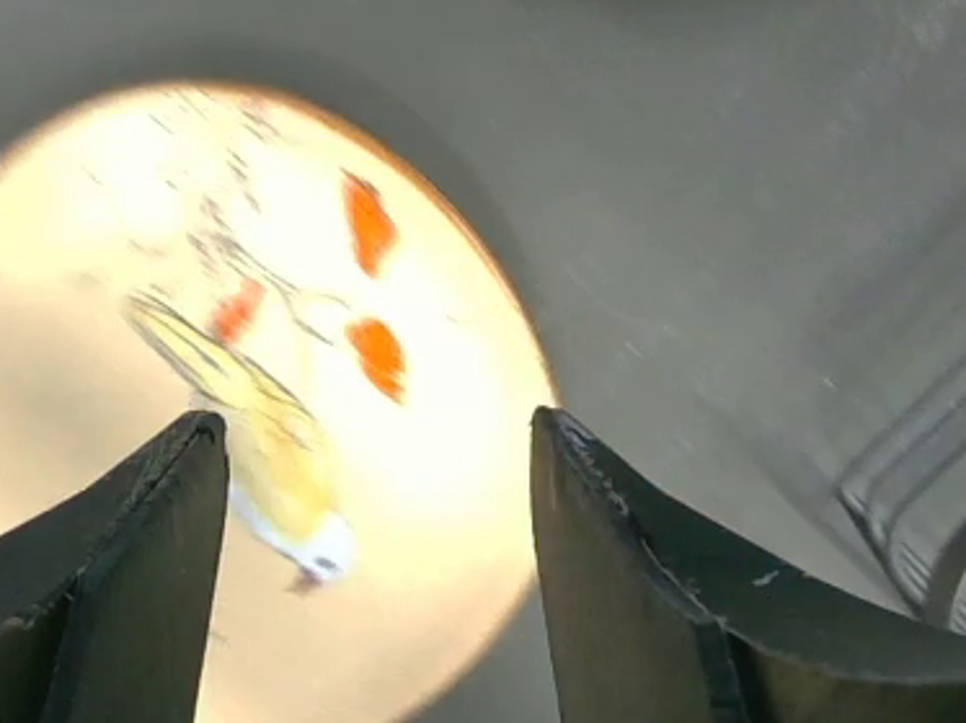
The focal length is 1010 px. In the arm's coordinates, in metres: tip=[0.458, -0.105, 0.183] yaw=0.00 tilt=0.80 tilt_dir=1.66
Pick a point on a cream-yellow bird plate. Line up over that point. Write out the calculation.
Cream-yellow bird plate: pixel (184, 246)
Going straight down, the gripper lands at: (430, 335)
Gap right in the image ≈ -0.072 m
Gap up in the image ≈ 0.026 m
Image right, in the arm's axes = (cos(yaw), sin(yaw)) = (cos(0.00), sin(0.00)) = (1.000, 0.000)
Image up, in the arm's axes = (-sin(yaw), cos(yaw)) = (0.000, 1.000)
Move = gap right × image right + gap up × image up = -0.072 × (1.000, 0.000) + 0.026 × (0.000, 1.000) = (-0.072, 0.026) m
New position = tip + move = (0.458, -0.105) + (-0.072, 0.026) = (0.386, -0.079) m
Distance to move = √((-0.072)² + 0.026²) = 0.077 m
Lined up before moving (within 0.02 m)? 0.077 ≥ 0.02, so no
